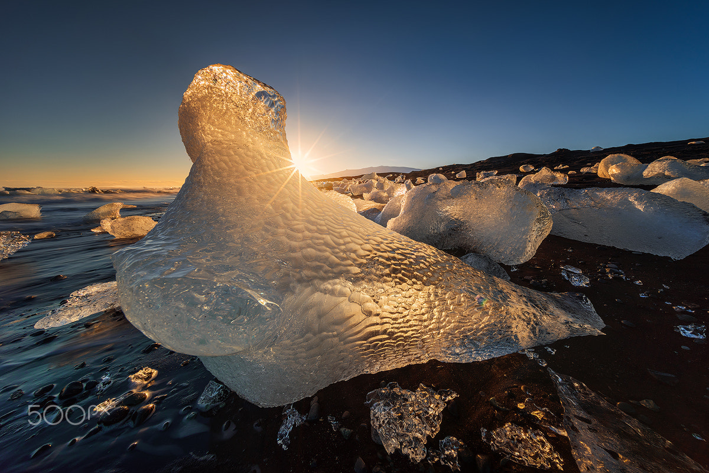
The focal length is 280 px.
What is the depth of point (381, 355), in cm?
63.1
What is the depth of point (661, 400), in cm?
53.8
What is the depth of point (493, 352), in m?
0.657
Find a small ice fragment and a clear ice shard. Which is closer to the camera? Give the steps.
Small ice fragment: pixel (407, 417), depth ≈ 53.0 cm
Clear ice shard: pixel (304, 270), depth ≈ 58.6 cm
Comparison: 53.0 < 58.6
Closer to the camera: small ice fragment
